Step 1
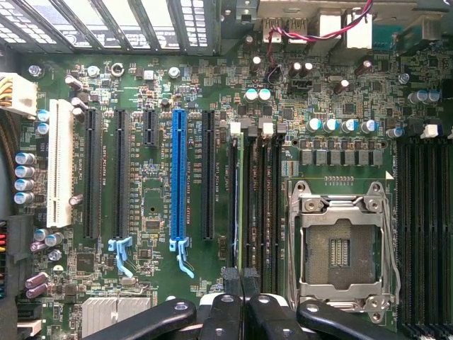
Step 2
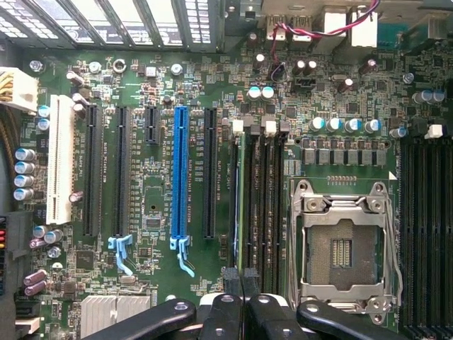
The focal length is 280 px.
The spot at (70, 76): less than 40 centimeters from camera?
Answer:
Yes
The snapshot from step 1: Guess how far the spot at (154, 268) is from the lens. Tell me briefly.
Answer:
It's roughly 20.1 centimeters from the lens.
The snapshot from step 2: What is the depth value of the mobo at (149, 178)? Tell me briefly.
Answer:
It's about 20.1 centimeters away.
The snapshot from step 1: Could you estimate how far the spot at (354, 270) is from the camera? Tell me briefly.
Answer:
That's 20.2 centimeters.
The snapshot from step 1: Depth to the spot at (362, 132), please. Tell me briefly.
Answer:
Looks like 20.8 centimeters.
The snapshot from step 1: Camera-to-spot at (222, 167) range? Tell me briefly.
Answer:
About 20.5 centimeters from the camera.
